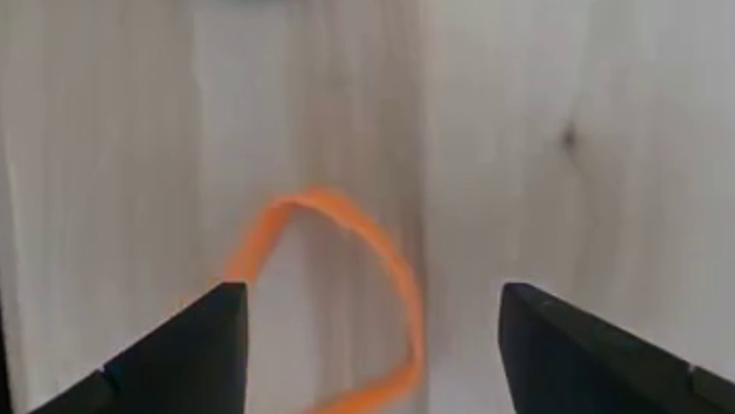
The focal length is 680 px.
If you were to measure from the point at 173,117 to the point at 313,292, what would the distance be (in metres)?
0.048

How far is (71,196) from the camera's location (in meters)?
0.144

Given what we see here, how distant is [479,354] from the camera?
0.484 ft

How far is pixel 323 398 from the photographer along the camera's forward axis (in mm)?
150

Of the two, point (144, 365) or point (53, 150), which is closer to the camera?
point (144, 365)

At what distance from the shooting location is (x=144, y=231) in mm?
145

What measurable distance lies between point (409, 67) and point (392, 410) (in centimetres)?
7.4

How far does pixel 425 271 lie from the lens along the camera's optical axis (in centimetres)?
14.5

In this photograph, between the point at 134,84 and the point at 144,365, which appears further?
the point at 134,84

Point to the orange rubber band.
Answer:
[334,327]

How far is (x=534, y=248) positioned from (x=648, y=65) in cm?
4.3

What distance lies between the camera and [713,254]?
14.3 cm

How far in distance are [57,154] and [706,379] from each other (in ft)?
0.417

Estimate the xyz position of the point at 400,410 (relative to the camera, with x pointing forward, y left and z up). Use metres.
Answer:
(0.150, -0.007, -0.045)

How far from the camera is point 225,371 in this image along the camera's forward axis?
8.4 centimetres

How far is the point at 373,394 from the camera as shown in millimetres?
149

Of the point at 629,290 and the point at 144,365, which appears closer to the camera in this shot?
the point at 144,365

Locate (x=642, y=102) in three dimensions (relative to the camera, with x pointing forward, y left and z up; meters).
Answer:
(0.139, -0.055, 0.021)
